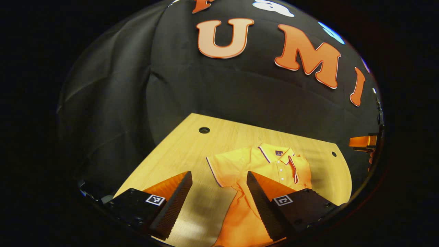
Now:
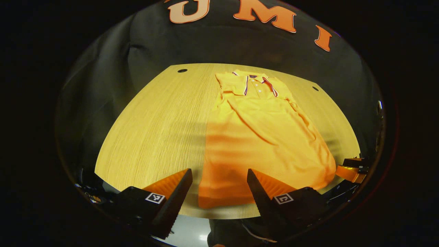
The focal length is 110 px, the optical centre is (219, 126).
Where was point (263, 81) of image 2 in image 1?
[288, 162]
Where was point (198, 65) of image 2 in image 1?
[223, 124]
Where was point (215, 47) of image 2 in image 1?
[245, 107]
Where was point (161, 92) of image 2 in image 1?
[179, 160]
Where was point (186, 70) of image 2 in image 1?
[208, 130]
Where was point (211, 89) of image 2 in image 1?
[234, 173]
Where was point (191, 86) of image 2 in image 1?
[213, 164]
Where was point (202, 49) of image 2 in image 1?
[230, 106]
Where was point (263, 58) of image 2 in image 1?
[292, 123]
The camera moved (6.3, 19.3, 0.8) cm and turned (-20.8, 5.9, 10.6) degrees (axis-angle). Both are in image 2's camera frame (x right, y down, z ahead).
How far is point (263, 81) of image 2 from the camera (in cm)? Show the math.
In image 1: (288, 162)
Lens distortion: too large to triangulate
Depth by eye ≈ 42.2 cm
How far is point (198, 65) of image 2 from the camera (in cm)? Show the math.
In image 1: (223, 124)
Lens distortion: too large to triangulate
Depth by eye ≈ 56.7 cm
